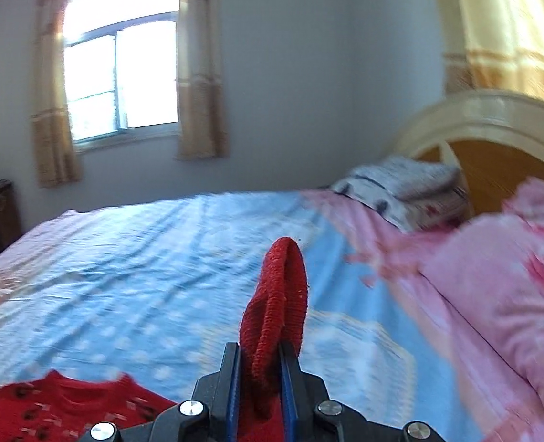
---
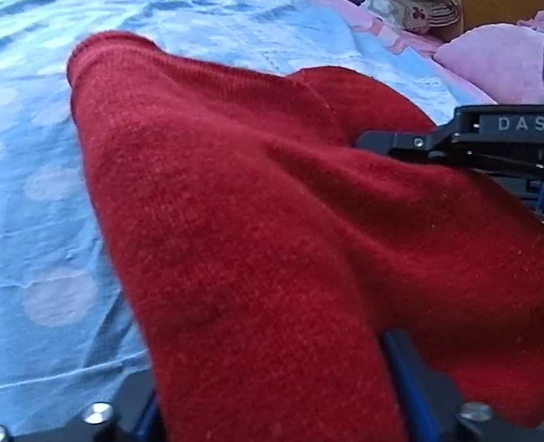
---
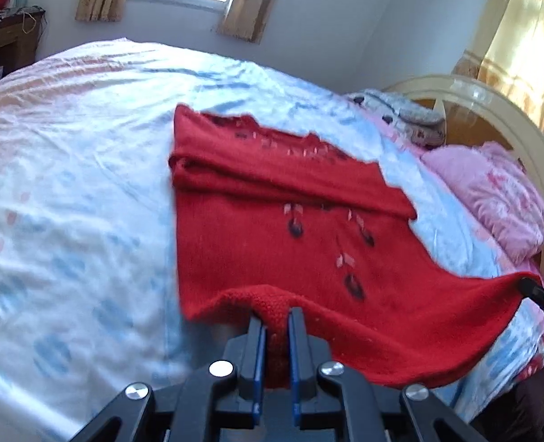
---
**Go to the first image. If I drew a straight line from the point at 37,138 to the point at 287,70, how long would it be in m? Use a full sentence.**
The Euclidean distance from the point at 37,138 to the point at 287,70 measures 1.88m.

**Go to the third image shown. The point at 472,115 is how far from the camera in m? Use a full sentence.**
Looking through the camera, the point at 472,115 is about 1.11m away.

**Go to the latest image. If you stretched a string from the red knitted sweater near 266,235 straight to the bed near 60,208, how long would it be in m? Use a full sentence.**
A string stretched from the red knitted sweater near 266,235 to the bed near 60,208 would measure 0.20m.

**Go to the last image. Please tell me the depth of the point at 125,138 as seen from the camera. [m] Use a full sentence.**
The estimated depth of the point at 125,138 from the camera is 0.33m.

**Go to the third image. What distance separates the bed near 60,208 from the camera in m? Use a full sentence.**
The range from the camera to the bed near 60,208 is 0.20m.

